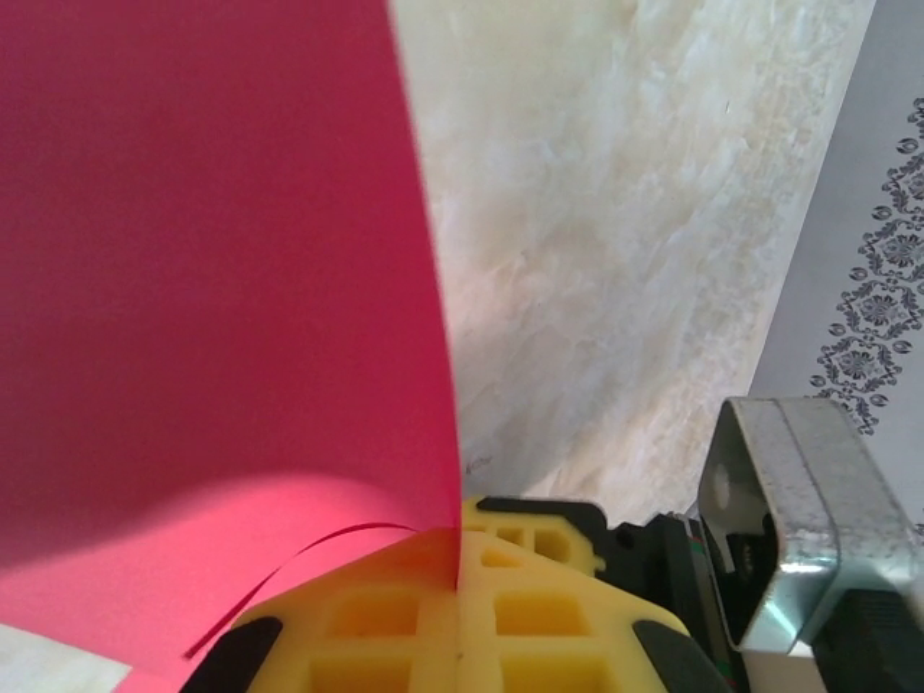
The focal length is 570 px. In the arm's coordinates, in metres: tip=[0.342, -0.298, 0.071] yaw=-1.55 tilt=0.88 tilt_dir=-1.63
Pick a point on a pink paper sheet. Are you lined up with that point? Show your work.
Pink paper sheet: at (225, 390)
Where the gripper would land if lowered vertically: (282, 440)
Offset right in the picture ~ -0.009 m
Offset up in the picture ~ 0.017 m
Picture right, in the arm's axes = (cos(yaw), sin(yaw)) = (cos(-1.55), sin(-1.55)) = (0.021, -1.000)
Picture up, in the arm's axes = (-sin(yaw), cos(yaw)) = (1.000, 0.021)
Move = offset right * picture right + offset up * picture up = -0.009 * (0.021, -1.000) + 0.017 * (1.000, 0.021) = (0.017, 0.009) m
New position = tip + move = (0.342, -0.298) + (0.017, 0.009) = (0.359, -0.289) m
Distance to move = sqrt(0.017**2 + 0.009**2) = 0.019 m
Lined up (within 0.02 m)? 0.019 < 0.02, so yes
